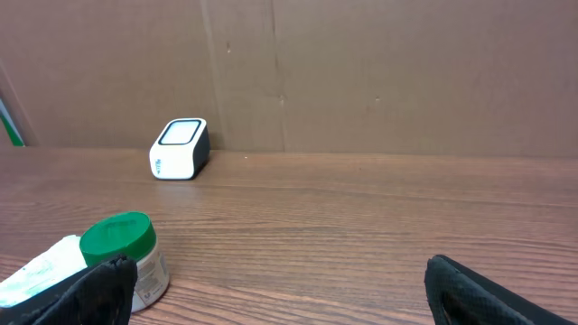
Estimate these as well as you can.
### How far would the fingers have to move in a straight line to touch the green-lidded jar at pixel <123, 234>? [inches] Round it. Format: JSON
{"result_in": 10}

